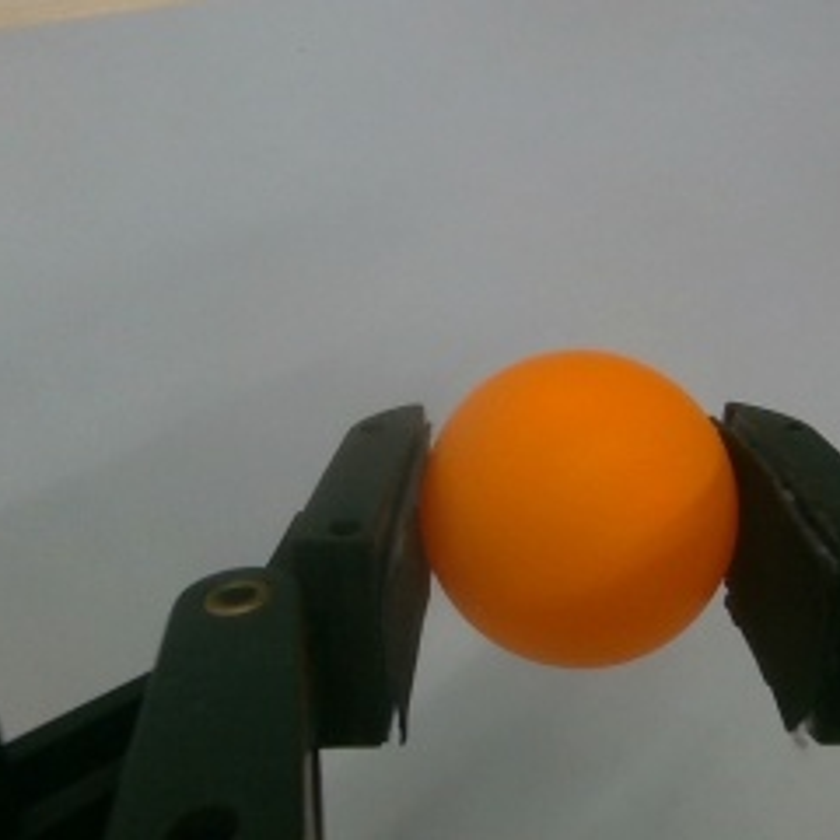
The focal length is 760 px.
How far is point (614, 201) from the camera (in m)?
0.277
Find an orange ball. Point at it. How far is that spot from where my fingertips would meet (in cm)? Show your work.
Where the fingertips would meet: at (565, 470), depth ≈ 11.4 cm
Orange ball: at (579, 491), depth ≈ 7.0 cm
Ahead = object depth − fingertip depth = 7.0 − 11.4 = -4.4 cm
Right of the fingertips ≈ -0.2 cm
Down from the fingertips ≈ -0.1 cm
Straight-line distance = √(ahead² + right² + down²) = √((-4.4)² + (-0.2)² + (-0.1)²) = 4.4 cm
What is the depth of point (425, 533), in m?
0.085
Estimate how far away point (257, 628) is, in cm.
6.4
